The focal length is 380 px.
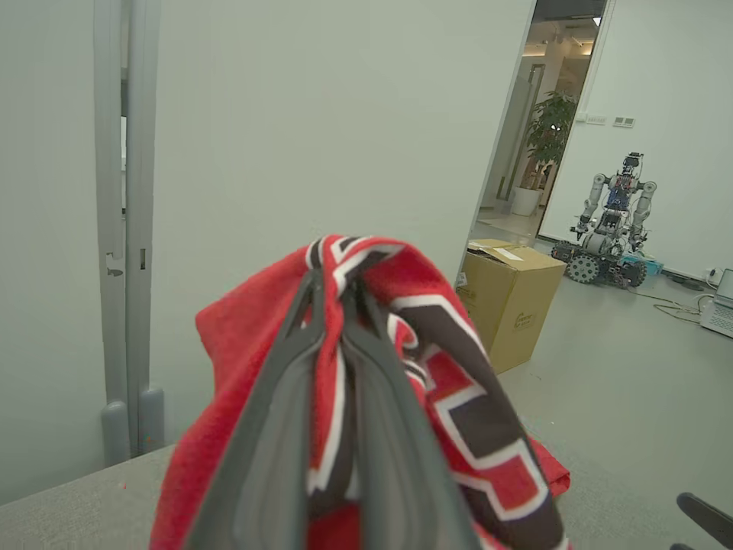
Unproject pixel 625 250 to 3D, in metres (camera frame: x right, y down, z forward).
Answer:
(1.489, -0.140, 2.293)

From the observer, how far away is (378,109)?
670 mm

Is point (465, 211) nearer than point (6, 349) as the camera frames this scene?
No

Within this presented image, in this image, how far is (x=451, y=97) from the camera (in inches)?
30.53

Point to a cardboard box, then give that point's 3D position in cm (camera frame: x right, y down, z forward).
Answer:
(508, 297), at (35.8, 5.8, 100.0)

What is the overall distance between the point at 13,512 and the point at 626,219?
2710 millimetres

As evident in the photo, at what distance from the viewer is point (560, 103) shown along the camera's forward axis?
9.971 ft

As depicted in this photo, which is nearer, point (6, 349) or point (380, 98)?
point (6, 349)

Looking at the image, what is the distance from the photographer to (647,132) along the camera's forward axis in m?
2.35

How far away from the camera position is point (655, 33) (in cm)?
227.7

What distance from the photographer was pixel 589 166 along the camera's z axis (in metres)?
2.51

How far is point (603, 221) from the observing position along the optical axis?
7.228 ft

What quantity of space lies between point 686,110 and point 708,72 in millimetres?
250

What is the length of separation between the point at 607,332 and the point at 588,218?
0.92 metres

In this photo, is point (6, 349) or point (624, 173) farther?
point (624, 173)

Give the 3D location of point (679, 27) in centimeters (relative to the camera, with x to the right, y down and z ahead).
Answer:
(184.5, -145.8, 224.2)

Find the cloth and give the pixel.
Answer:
[443, 381]

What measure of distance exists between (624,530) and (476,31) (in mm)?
818

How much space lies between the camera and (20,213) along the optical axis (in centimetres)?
36.5
